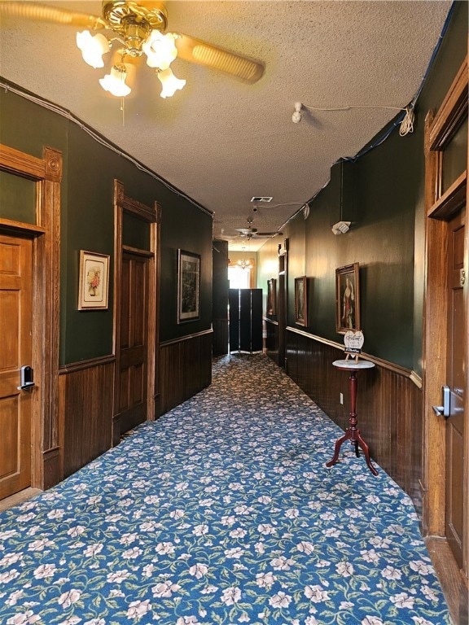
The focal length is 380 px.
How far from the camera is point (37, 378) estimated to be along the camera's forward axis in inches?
122

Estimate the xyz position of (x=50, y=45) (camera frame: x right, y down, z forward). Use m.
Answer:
(-1.18, -1.70, 2.44)

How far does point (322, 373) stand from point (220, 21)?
437 cm

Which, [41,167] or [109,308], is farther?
[109,308]

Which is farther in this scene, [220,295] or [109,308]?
[220,295]

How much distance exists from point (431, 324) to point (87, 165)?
10.6 ft

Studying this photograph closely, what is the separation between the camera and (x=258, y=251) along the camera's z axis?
13.1 meters

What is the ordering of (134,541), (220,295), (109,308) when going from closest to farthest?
1. (134,541)
2. (109,308)
3. (220,295)

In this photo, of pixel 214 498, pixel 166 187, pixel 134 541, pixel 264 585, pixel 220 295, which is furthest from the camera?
pixel 220 295

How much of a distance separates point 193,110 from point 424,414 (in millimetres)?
2970

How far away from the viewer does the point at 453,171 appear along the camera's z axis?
212 cm

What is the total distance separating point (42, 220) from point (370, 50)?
2672 mm

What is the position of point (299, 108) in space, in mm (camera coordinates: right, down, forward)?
(531, -1672, 3125)

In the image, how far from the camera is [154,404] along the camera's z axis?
4973mm

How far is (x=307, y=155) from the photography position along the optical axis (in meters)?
4.23

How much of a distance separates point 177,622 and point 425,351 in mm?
2064

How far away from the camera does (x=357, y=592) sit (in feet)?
6.55

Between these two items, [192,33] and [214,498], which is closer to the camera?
[192,33]

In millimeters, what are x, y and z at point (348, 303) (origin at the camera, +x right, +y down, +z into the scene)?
(1320, -99, 4398)

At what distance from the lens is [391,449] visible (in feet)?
10.9

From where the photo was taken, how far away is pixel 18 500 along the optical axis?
2.92 metres

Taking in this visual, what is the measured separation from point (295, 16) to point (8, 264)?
258 cm

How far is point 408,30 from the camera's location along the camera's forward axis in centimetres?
225
